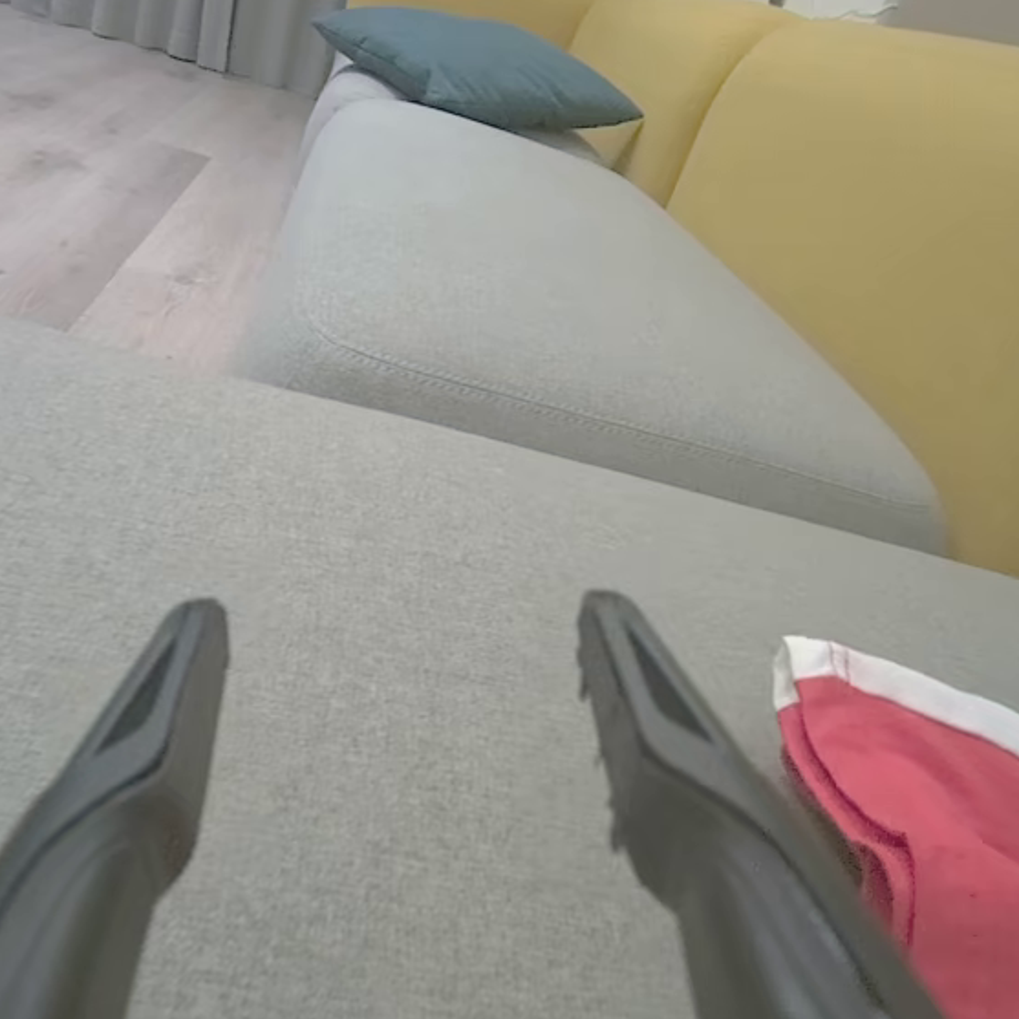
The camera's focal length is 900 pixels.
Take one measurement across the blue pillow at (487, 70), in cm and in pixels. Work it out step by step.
Actual size ≈ 65.8 cm
Opposite edges: (318, 18), (639, 118)
Apparent size = √((639 − 318)² + (118 − 18)²) = 336 px
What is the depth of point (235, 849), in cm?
20.9
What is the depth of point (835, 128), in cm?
109.9
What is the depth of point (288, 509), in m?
0.332
